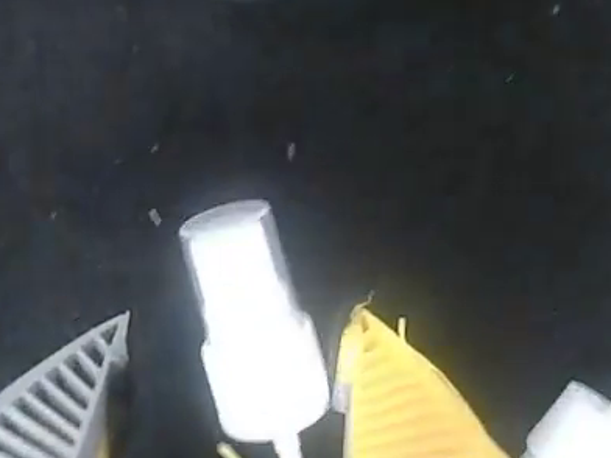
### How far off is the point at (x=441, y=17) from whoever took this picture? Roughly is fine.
about 15 cm

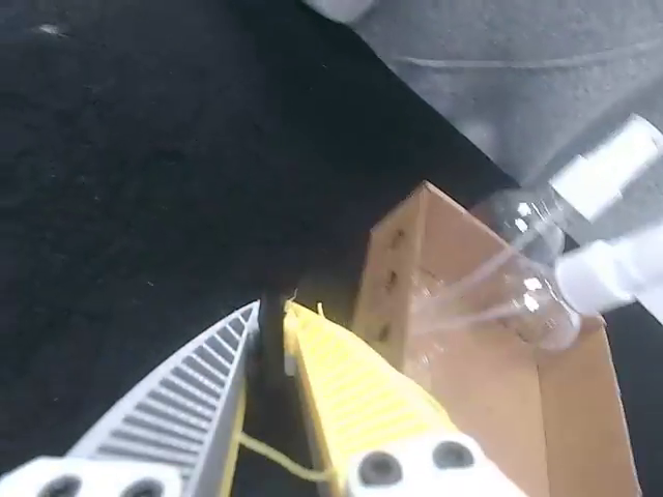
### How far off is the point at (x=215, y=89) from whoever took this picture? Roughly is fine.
about 28 cm

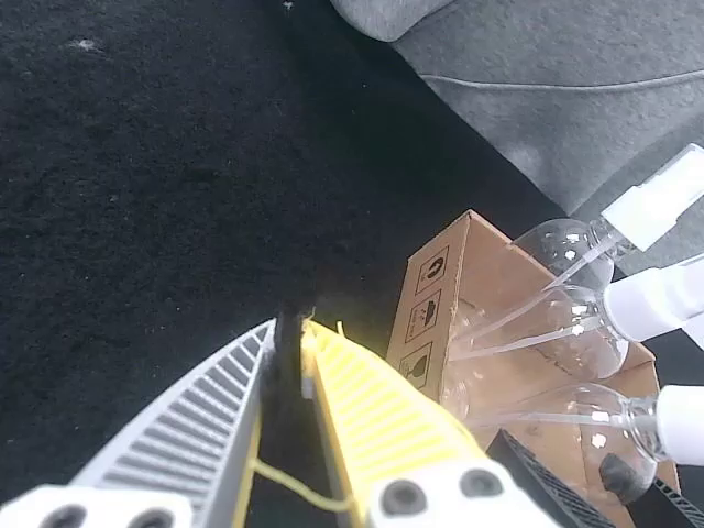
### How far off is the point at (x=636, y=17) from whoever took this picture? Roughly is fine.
about 32 cm

